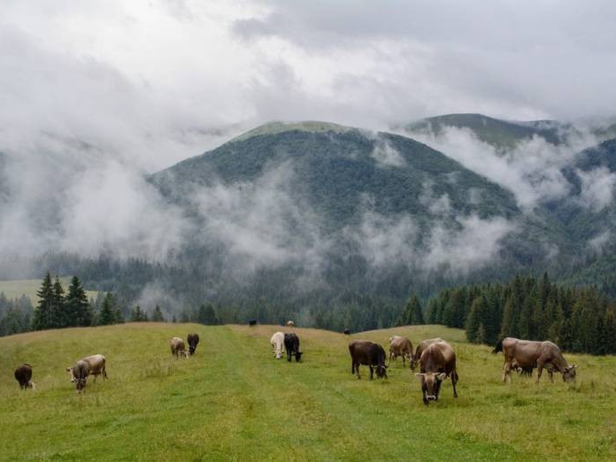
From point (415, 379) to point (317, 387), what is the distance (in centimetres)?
747

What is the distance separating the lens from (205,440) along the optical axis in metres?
22.6

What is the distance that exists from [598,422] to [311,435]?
11.9 meters

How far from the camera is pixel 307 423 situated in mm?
24949

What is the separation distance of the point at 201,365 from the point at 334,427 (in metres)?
25.3

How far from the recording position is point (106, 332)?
241 ft

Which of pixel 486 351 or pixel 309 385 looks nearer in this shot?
pixel 309 385

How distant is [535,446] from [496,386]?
1345 cm

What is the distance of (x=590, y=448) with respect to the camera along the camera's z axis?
19.3 m

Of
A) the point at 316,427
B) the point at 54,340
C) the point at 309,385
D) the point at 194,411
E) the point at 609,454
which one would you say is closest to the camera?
the point at 609,454

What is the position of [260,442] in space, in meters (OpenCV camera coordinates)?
(-1.93, 8.63, 22.41)

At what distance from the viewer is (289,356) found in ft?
162

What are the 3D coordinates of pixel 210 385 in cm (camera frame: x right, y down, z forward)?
(-667, 1055, 3742)

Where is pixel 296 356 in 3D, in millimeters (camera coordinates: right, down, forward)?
(-1074, 11268, 49305)

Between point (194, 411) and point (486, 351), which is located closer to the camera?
point (194, 411)

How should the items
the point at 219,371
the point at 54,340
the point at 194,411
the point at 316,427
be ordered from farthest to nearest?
the point at 54,340 → the point at 219,371 → the point at 194,411 → the point at 316,427

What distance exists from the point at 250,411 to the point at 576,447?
15.4 meters

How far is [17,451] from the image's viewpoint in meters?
24.2

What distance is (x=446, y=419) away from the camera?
24.8m

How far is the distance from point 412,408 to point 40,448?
57.2ft

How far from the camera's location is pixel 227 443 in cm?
2210

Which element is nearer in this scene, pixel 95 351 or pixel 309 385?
pixel 309 385

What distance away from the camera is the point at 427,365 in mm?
29200
